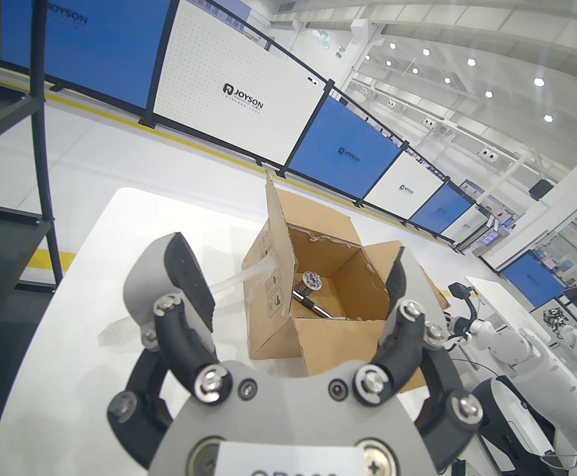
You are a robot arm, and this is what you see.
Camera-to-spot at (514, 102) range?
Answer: 5.51 m.
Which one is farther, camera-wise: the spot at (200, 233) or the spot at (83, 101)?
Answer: The spot at (83, 101).
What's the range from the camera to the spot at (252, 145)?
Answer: 2.42 m.
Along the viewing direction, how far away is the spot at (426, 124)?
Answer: 6.38 m.
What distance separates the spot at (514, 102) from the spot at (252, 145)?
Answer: 8.01 m.
